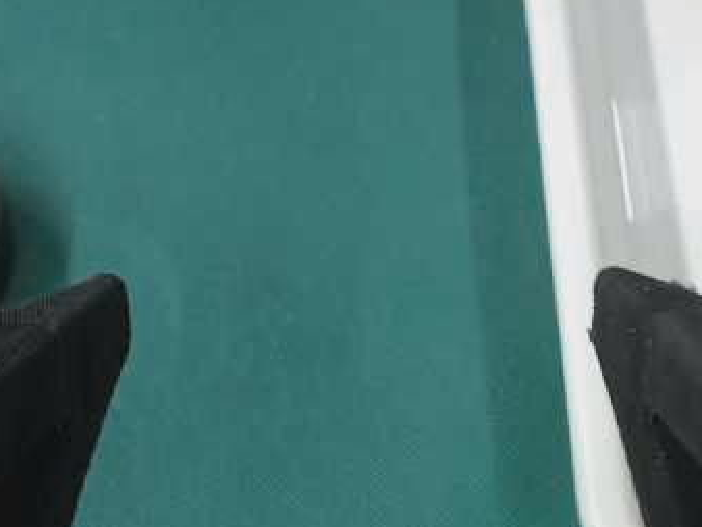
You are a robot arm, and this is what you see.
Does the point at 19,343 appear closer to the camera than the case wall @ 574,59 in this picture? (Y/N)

Y

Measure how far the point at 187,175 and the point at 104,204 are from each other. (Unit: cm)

2 centimeters

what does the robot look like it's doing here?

The open gripper seems to be moving over a work surface, but the exact task isn't clear.

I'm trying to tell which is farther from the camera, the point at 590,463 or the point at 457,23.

the point at 457,23

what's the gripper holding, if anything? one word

nothing

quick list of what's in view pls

green surface, white plastic edge, black gripper fingers, dark object at left edge

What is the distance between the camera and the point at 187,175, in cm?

34 centimeters

